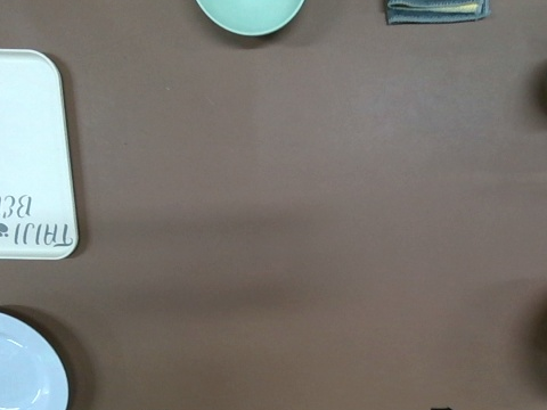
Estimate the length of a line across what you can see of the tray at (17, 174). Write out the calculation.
Physical size: about 26.8 cm
Opposite edges: (20, 50), (20, 257)
Size in the image = 257 - 50 = 207 px
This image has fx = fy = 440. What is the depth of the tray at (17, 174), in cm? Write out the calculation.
Depth = focal length * physical size / size in the image = 440 * 26.8 / 207 = 57.0 cm
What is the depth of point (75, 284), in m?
0.61
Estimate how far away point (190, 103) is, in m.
0.56
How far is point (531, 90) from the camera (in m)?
0.55
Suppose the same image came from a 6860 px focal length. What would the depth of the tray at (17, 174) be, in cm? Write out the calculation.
Depth = focal length * physical size / size in the image = 6860 * 26.8 / 207 = 888.2 cm
